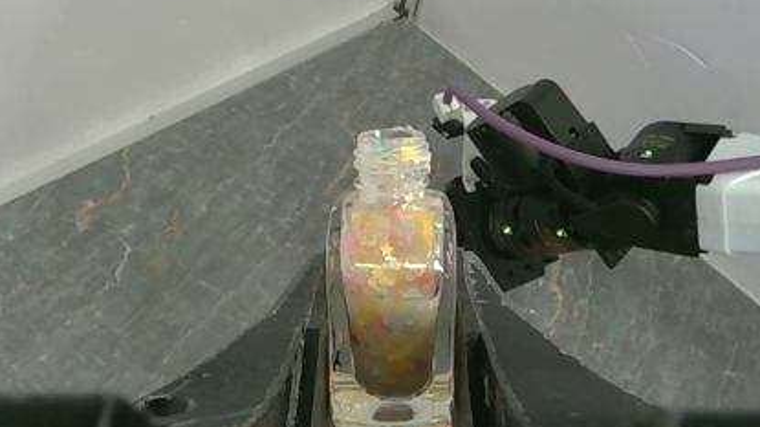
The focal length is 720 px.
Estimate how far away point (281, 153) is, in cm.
77.5
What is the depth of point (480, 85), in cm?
92.1
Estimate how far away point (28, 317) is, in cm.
59.9
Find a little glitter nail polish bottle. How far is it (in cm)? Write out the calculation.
Position in the image: (389, 231)
Endpoints: (328, 278), (455, 278)
Size in the image = 455 − 328 = 127 px
True size ≈ 2.0 cm
Depth = focal length × true size ÷ size in the image = 720 × 2.0 ÷ 127 = 11.3 cm
